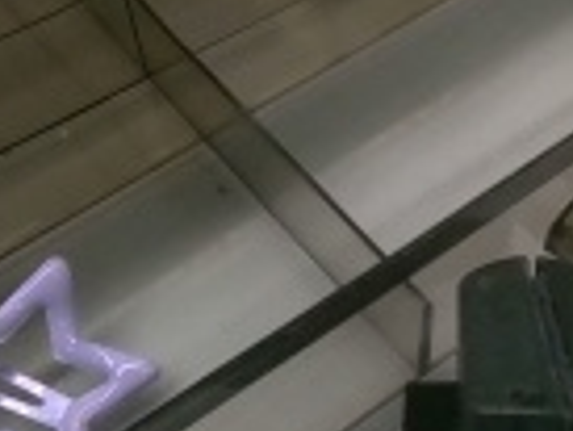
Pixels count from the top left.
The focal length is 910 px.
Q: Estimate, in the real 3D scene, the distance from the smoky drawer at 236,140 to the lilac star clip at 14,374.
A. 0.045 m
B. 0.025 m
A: A. 0.045 m
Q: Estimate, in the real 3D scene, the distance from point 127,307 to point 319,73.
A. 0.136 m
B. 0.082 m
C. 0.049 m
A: C. 0.049 m
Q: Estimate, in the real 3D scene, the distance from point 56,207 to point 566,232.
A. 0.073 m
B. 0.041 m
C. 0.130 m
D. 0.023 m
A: A. 0.073 m
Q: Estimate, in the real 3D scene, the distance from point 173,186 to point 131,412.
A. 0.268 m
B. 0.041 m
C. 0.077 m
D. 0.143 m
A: B. 0.041 m
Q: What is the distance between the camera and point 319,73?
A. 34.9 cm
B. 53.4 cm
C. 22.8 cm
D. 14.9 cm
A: D. 14.9 cm
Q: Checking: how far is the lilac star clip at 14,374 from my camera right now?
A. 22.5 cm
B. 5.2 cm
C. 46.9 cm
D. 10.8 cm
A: D. 10.8 cm
